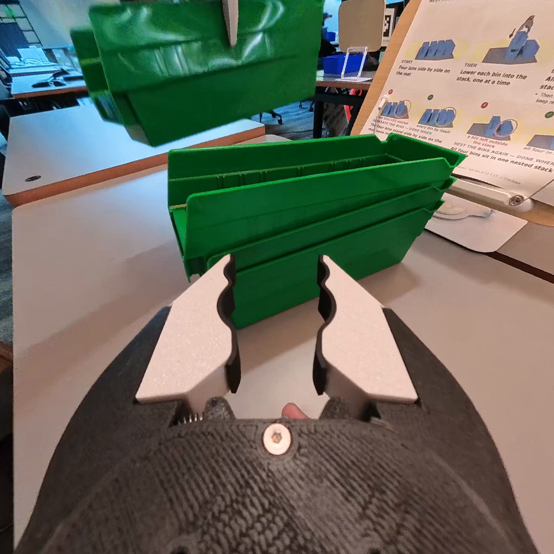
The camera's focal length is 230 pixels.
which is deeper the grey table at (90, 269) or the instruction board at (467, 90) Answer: The grey table.
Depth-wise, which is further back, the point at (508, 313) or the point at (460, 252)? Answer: The point at (460, 252).
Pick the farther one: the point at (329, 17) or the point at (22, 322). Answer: The point at (329, 17).
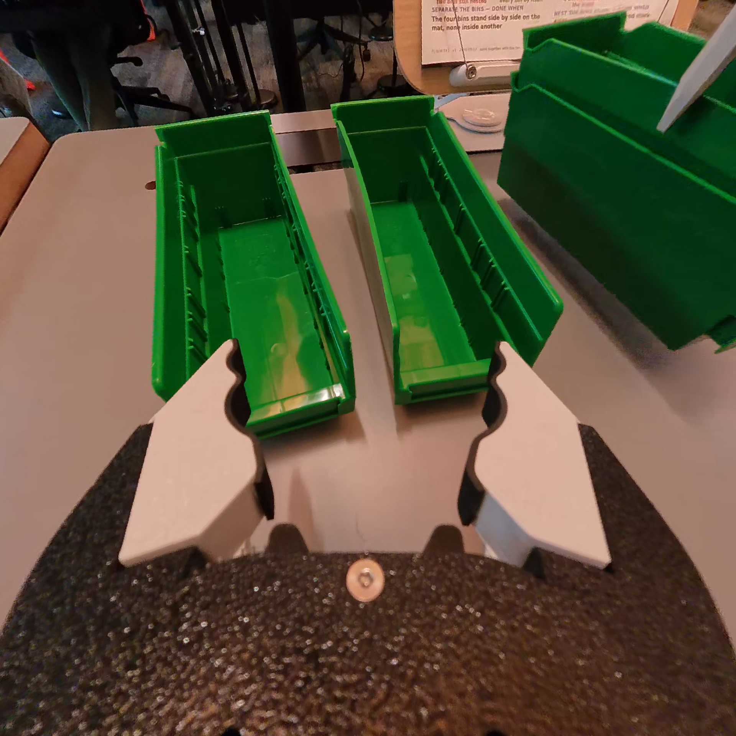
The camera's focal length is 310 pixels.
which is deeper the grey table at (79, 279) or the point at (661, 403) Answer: The grey table at (79, 279).
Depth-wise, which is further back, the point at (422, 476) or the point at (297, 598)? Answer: The point at (422, 476).
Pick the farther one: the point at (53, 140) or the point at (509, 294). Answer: The point at (53, 140).
